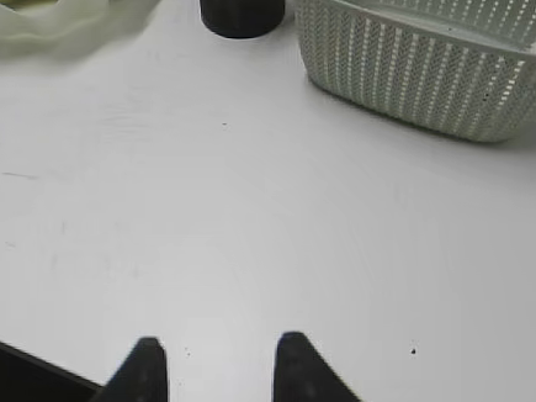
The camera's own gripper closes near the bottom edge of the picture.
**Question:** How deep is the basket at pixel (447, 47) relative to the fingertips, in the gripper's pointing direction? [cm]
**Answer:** 29.5 centimetres along the approach axis.

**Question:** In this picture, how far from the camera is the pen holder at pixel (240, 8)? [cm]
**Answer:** That's 50.5 centimetres.

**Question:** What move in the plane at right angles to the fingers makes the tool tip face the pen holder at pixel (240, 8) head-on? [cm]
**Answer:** Translate 2.5 centimetres to the right and 5.3 centimetres up.

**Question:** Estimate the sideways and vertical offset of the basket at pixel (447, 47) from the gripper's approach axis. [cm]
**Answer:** To center the basket at pixel (447, 47) on the tool axis, the gripper moves 14.7 centimetres to the right and 3.6 centimetres up.

